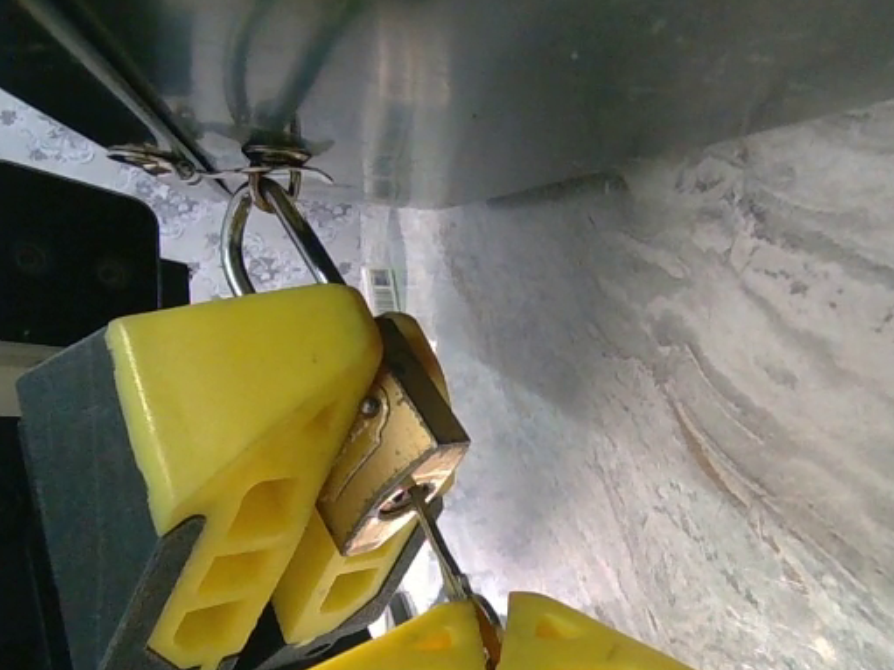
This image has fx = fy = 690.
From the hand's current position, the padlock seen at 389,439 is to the left.
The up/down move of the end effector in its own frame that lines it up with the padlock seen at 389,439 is 0.02 m up.
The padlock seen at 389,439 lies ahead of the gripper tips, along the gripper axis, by 0.02 m.
